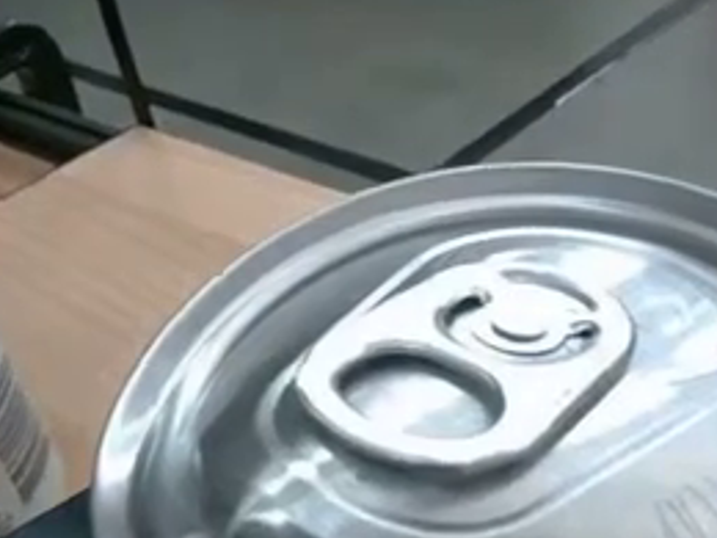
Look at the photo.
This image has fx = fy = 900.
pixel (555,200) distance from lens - 8.5 cm
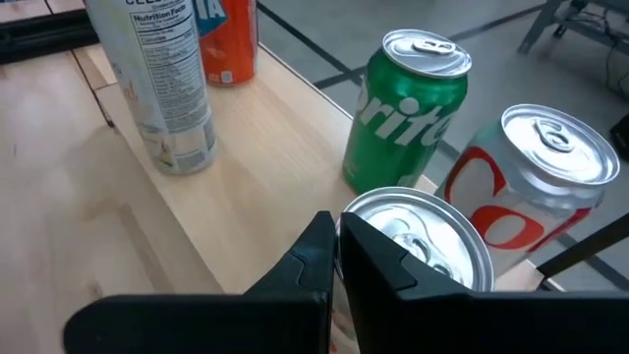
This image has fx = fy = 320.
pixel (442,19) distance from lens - 260.3 cm
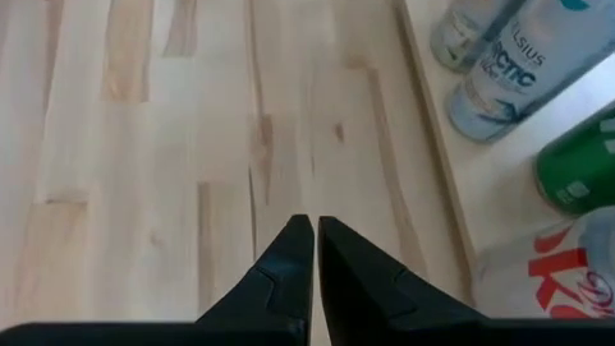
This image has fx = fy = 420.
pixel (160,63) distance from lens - 38.5 cm
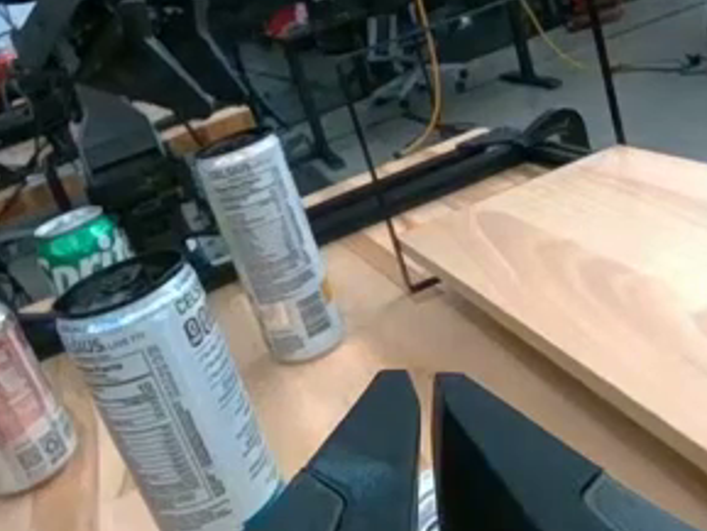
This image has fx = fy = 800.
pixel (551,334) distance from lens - 39.2 cm
